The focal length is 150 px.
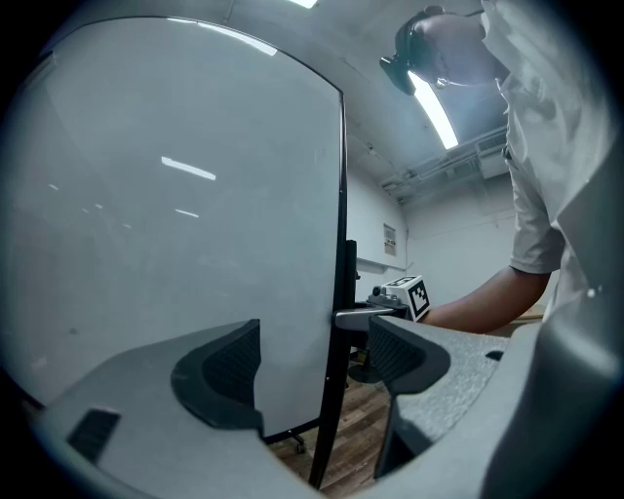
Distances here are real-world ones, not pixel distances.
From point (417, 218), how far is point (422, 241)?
55.2 cm

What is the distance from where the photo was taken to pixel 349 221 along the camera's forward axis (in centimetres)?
209.8

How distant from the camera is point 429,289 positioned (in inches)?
96.53

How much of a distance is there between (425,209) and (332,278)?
370.8cm

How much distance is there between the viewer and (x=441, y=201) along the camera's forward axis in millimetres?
2518

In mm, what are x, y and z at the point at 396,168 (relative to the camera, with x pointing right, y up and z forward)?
(1555, 1535, 2398)

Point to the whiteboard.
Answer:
[175, 194]

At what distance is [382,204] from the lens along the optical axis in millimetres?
2733

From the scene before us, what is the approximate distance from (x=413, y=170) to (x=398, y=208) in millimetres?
1114

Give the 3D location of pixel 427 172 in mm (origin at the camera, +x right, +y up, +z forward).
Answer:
(2163, 1470, 2233)

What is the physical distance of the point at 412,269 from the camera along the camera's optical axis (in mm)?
2852

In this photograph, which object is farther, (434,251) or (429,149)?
(434,251)

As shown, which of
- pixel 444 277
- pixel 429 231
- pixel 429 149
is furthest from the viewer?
pixel 429 231

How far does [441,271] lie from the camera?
92.12 inches

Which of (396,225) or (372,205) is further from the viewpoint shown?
(396,225)

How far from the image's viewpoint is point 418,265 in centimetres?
276.0

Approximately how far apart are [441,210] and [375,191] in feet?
4.988

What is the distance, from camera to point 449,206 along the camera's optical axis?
92.36 inches
